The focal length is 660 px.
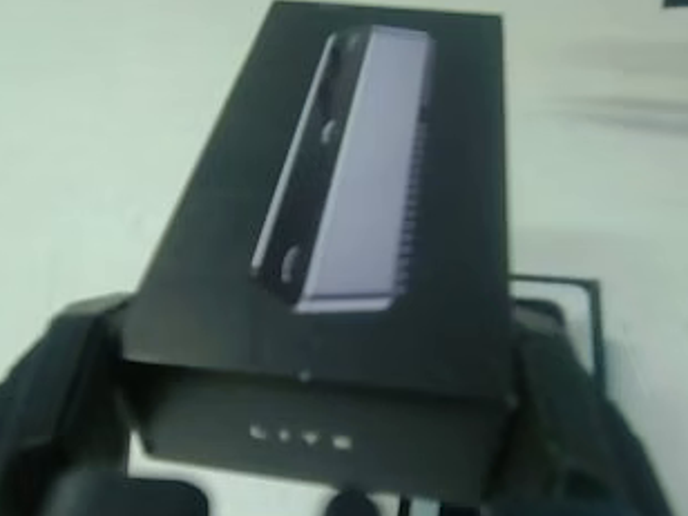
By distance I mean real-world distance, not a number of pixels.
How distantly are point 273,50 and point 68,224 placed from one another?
0.565ft

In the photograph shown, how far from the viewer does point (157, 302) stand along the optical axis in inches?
3.78

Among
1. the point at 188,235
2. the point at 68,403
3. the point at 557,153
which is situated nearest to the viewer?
the point at 68,403

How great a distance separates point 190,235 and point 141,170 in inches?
8.75

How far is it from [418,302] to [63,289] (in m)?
0.194

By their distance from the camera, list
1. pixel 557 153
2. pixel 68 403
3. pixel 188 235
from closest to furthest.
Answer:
pixel 68 403
pixel 188 235
pixel 557 153

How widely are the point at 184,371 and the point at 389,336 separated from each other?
0.095 ft

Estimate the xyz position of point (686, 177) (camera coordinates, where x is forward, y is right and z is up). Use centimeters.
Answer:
(29.3, 14.2, 3.2)

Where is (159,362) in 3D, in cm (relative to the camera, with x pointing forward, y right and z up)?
(8.9, -2.5, -1.4)

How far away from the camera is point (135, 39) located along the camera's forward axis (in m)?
0.429

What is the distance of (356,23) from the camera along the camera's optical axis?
154 millimetres

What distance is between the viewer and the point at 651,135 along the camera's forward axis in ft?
1.052

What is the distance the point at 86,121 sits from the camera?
348mm

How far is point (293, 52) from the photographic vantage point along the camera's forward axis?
145mm

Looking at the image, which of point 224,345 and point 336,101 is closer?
point 224,345

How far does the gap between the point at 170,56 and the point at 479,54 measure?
0.989ft

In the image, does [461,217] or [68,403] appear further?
[461,217]

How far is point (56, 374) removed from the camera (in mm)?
80

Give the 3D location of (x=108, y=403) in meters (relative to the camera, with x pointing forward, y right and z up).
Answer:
(0.089, -0.033, -0.020)

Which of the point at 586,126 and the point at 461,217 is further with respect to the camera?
the point at 586,126

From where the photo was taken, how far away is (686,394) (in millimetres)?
202

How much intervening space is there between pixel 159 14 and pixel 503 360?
1.409ft

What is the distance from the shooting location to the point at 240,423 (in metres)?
0.093
